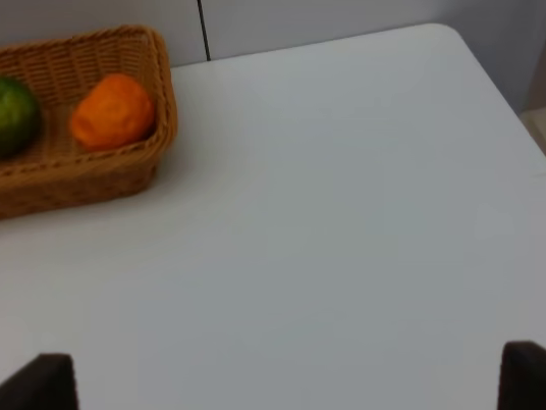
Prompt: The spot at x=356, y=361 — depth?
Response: Looking through the camera, the spot at x=356, y=361 is about 42.1 centimeters away.

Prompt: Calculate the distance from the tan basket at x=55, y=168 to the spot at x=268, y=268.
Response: The spot at x=268, y=268 lies at a distance from the tan basket at x=55, y=168 of about 18.4 centimeters.

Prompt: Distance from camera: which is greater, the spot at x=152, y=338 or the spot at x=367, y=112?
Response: As for the spot at x=152, y=338 and the spot at x=367, y=112, the farther away is the spot at x=367, y=112.

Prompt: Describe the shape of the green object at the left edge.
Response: Rounded

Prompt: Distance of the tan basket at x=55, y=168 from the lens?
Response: The depth at the tan basket at x=55, y=168 is 48.3 centimeters.

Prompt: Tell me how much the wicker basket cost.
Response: The photo can't show what the basket cost.

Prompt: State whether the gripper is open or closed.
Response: Open

